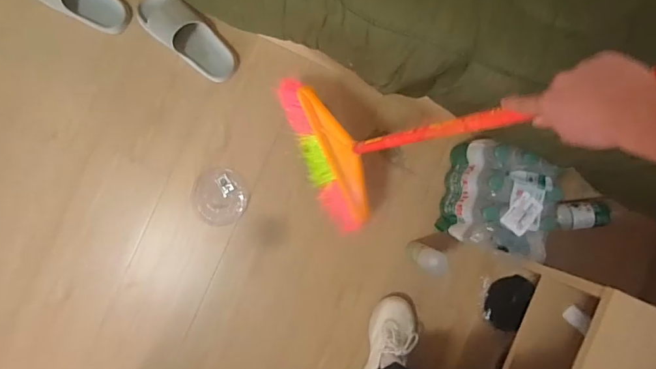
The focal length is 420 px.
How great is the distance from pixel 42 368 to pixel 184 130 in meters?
0.739

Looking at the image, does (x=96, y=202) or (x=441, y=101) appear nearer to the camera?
(x=441, y=101)

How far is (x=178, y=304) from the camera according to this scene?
1107 mm

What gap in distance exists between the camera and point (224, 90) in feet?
3.582

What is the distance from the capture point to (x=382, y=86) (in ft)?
2.829

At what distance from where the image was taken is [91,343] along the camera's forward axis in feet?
3.654

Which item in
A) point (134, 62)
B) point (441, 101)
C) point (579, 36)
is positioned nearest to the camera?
point (579, 36)

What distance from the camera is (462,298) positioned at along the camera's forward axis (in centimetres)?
111.8

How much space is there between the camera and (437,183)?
1.123 metres

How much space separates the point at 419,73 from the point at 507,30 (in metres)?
0.160

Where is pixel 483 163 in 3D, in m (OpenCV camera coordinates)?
(0.335, -0.045, 0.926)

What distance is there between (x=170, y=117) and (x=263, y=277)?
1.615ft

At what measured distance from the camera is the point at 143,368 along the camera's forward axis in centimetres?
112.8

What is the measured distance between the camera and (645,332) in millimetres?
639

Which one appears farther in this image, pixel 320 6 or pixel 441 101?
pixel 441 101

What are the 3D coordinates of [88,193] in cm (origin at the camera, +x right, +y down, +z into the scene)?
(-64.8, 2.5, 111.9)

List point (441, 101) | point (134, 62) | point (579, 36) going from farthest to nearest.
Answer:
1. point (134, 62)
2. point (441, 101)
3. point (579, 36)

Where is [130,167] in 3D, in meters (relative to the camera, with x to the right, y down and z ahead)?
(-0.529, -0.045, 1.107)

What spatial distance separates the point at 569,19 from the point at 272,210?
30.11 inches

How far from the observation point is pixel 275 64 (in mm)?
1086

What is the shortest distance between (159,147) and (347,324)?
689mm

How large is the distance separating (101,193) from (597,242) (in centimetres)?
131.2

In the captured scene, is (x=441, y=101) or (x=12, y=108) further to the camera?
(x=12, y=108)
